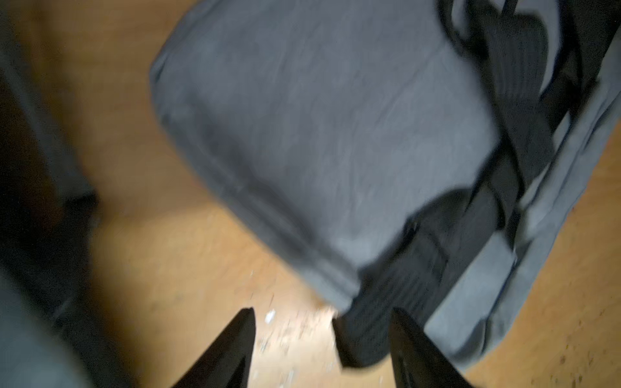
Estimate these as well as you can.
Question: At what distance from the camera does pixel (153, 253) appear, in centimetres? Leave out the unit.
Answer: 15.6

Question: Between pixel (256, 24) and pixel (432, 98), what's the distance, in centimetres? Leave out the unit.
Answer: 13.4

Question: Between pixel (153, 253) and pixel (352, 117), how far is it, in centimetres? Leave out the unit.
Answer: 16.8

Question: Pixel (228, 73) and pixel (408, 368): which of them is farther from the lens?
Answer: pixel (228, 73)

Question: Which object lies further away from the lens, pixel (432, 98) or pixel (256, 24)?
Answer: pixel (432, 98)

